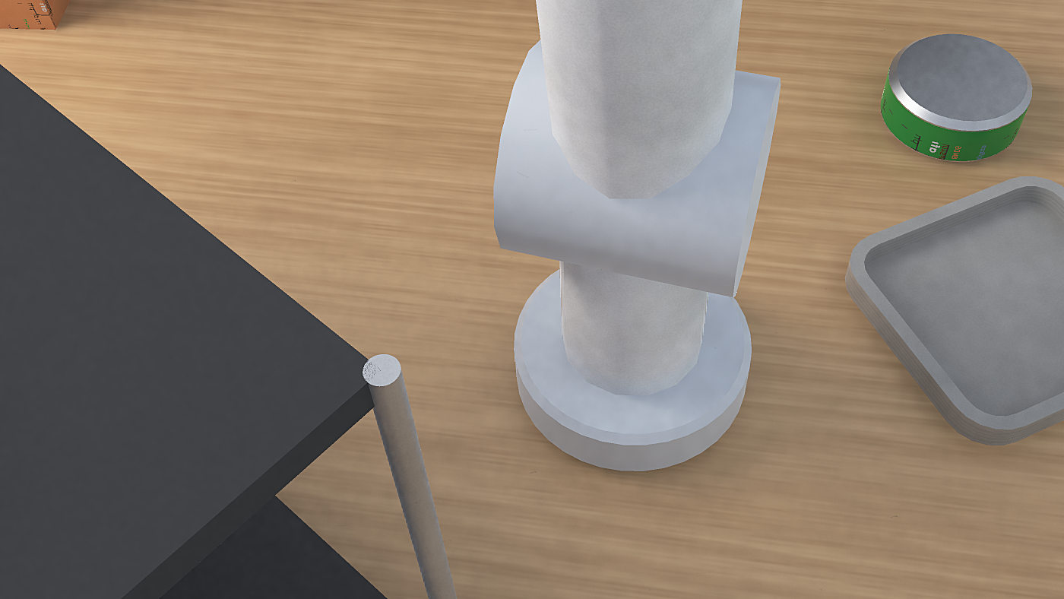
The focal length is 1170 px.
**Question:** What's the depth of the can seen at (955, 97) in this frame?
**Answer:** Looks like 0.705 m.

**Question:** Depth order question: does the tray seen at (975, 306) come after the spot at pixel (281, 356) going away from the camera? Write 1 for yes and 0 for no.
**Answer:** 1

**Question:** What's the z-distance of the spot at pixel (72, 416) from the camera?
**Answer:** About 0.331 m.

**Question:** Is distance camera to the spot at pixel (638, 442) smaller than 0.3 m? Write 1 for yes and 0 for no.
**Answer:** 0

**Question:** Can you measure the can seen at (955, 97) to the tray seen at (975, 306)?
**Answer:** They're about 0.136 m apart.

